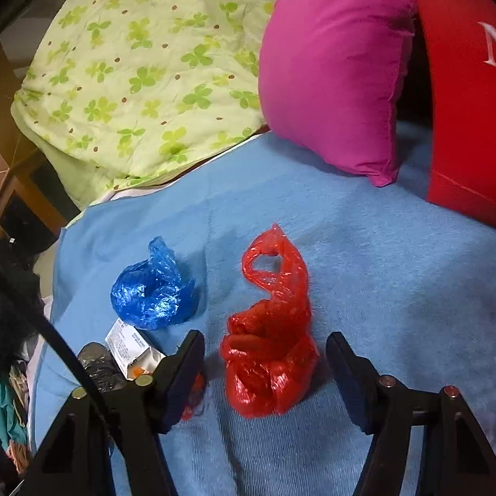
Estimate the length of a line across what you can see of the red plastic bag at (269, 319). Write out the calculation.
Real span ≈ 5.4 cm
Edges: (227, 326), (310, 314)
Span in the image = sqrt((310 - 227)^2 + (326 - 314)^2) = 84 px
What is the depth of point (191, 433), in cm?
14.9
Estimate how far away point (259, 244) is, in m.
0.179
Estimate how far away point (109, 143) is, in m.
0.559
